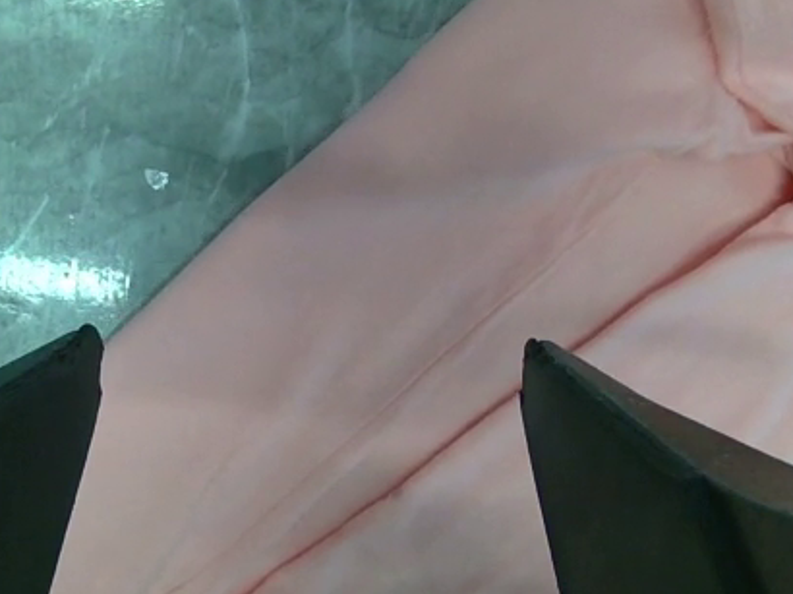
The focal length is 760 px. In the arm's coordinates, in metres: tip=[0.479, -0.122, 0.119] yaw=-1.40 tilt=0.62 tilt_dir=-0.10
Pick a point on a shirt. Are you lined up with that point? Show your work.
Shirt: at (496, 180)
Where the gripper would land if lowered vertically: (264, 228)
Gap right in the picture ≈ 0.078 m
Gap up in the picture ≈ 0.014 m
Picture right, in the arm's axes = (cos(yaw), sin(yaw)) = (cos(-1.40), sin(-1.40)) = (0.170, -0.985)
Picture up, in the arm's axes = (-sin(yaw), cos(yaw)) = (0.985, 0.170)
Move = gap right * picture right + gap up * picture up = 0.078 * (0.170, -0.985) + 0.014 * (0.985, 0.170) = (0.027, -0.074) m
Target = tip + move = (0.479, -0.122) + (0.027, -0.074) = (0.506, -0.196) m
Length of the move = sqrt(0.027^2 + (-0.074)^2) = 0.079 m
Lined up (within 0.02 m)? 0.079 >= 0.02, so no
